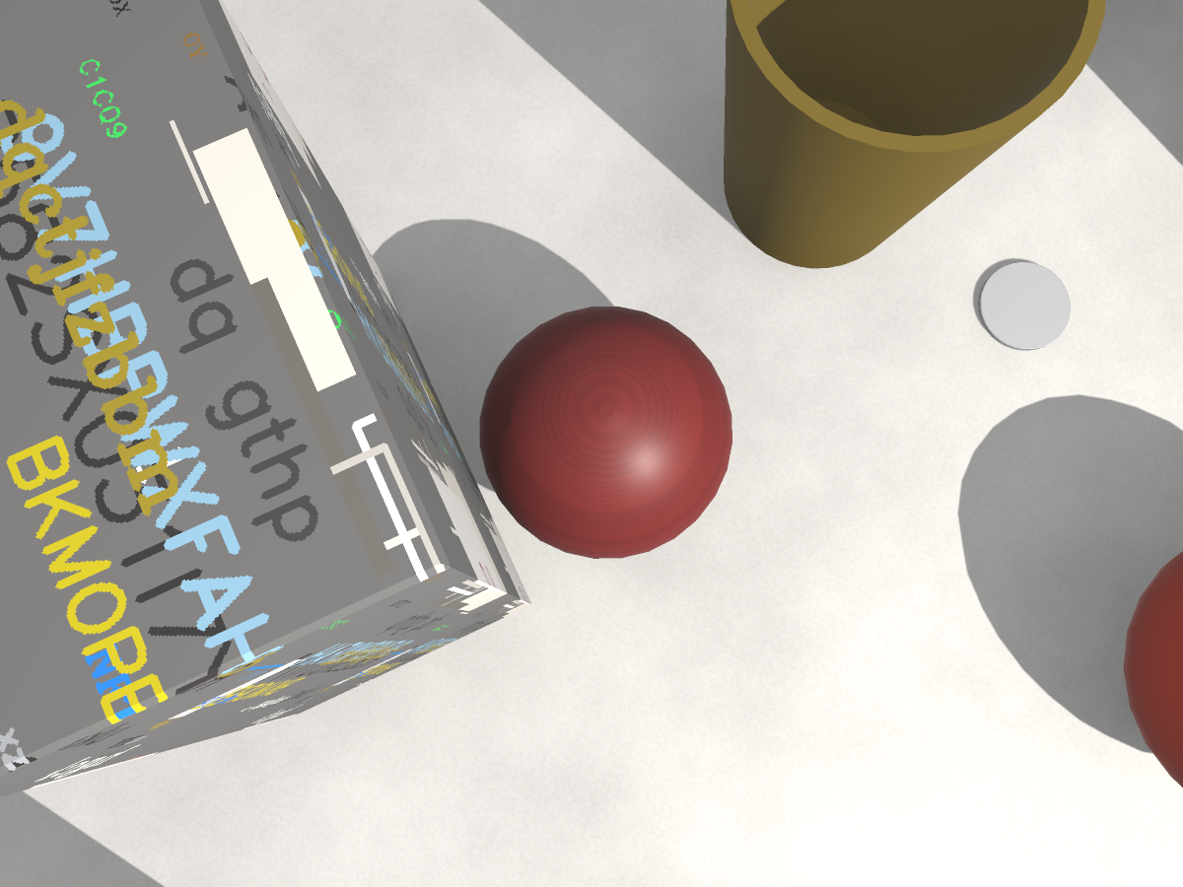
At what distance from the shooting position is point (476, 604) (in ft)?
0.64

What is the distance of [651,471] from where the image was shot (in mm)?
240

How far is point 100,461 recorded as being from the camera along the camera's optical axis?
0.12 metres

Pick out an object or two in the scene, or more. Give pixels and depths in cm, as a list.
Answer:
- coin (1024,306): 29.8 cm

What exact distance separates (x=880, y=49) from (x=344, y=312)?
190 mm

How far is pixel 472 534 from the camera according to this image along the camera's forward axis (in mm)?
183

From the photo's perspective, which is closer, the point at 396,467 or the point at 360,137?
the point at 396,467

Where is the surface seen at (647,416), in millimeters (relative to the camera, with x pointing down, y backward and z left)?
(-5, -239, -11)

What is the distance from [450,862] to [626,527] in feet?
0.32

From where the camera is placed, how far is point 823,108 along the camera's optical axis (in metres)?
0.20

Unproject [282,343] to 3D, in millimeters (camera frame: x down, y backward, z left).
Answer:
(-11, -126, 33)

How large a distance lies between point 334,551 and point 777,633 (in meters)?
0.18

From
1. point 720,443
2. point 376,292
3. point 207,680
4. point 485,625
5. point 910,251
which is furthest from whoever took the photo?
point 910,251

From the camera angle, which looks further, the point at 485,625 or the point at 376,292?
the point at 485,625

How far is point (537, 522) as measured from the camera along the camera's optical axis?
251 mm

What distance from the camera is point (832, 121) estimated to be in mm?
204

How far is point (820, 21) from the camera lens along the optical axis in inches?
10.69

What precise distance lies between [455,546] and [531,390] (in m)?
0.10
